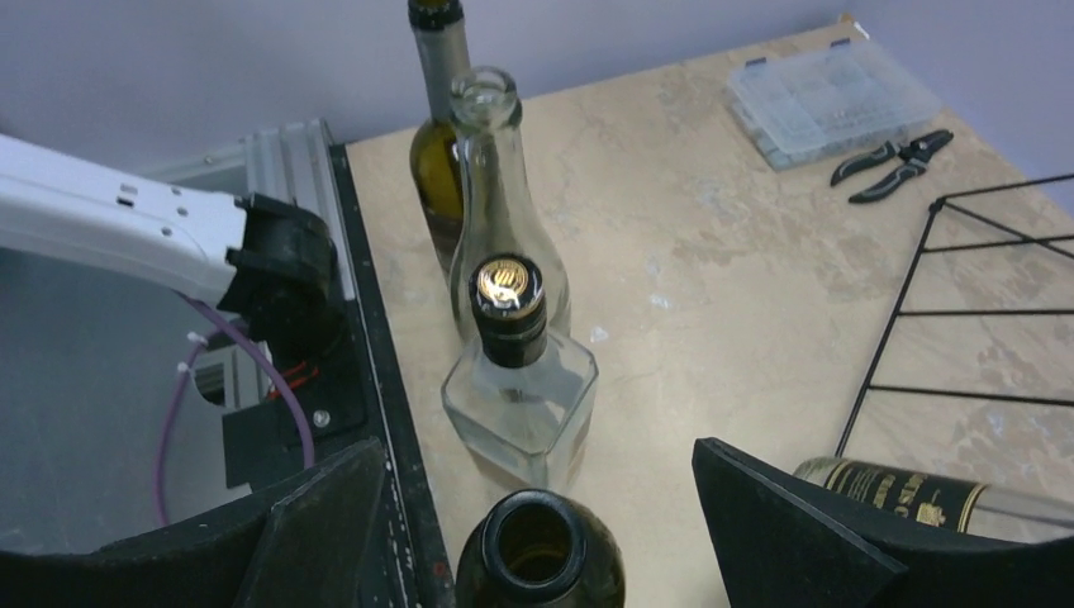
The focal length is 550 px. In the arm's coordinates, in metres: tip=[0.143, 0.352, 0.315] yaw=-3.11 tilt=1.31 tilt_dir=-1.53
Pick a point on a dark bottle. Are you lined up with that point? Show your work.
Dark bottle: pixel (542, 560)
Spot straight below the gripper: (548, 585)
Error right in the image ~ 0.001 m
Error up in the image ~ -0.023 m, ignoring height (the point only appears above the landing spot because of the viewpoint)
Image right, in the arm's axes = (cos(yaw), sin(yaw)) = (cos(-3.11), sin(-3.11)) = (-1.000, -0.032)
Image up, in the arm's axes = (-sin(yaw), cos(yaw)) = (0.032, -1.000)
Move = error right * image right + error up * image up = 0.001 * (-1.000, -0.032) + (-0.023) * (0.032, -1.000) = (-0.002, 0.023) m
Target = tip + move = (0.143, 0.352) + (-0.002, 0.023) = (0.141, 0.375) m
Distance to move = sqrt((-0.002)**2 + 0.023**2) = 0.023 m
Lined up (within 0.02 m)? 0.023 >= 0.02, so no
